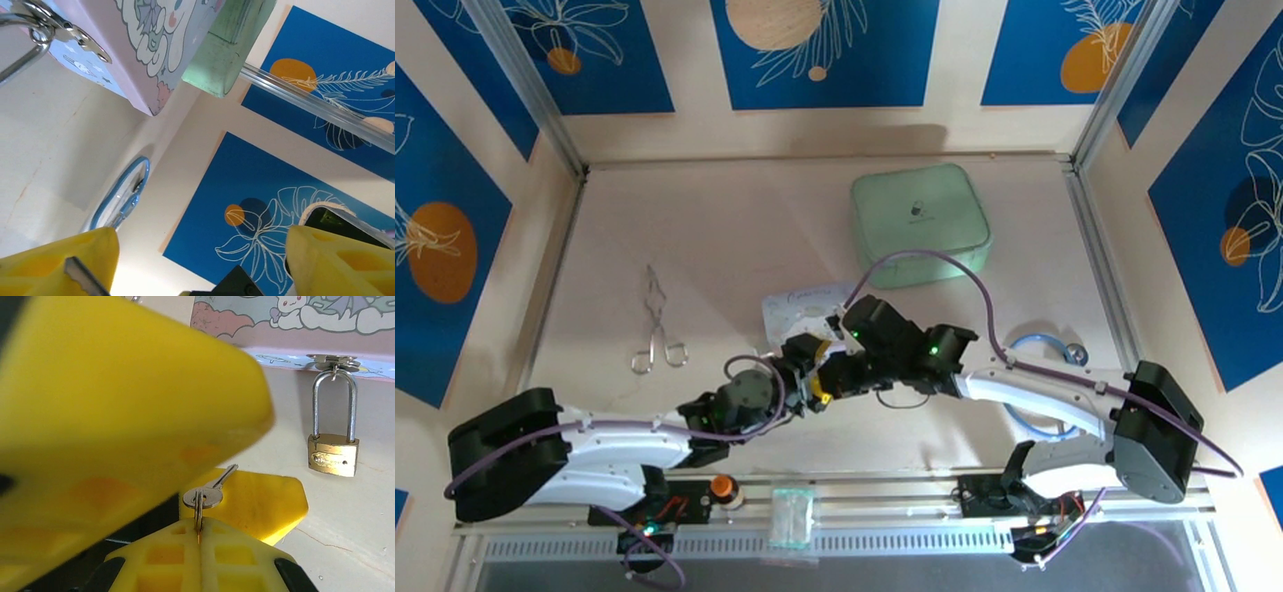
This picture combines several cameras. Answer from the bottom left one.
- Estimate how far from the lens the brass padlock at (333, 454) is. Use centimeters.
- 15.8 centimeters
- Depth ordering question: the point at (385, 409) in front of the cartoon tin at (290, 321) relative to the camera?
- no
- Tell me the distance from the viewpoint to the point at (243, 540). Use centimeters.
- 7.3 centimeters
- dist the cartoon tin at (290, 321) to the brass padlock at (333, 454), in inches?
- 3.5 inches
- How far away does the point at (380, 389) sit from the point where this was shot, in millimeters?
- 158 millimeters
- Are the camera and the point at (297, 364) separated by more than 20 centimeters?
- no
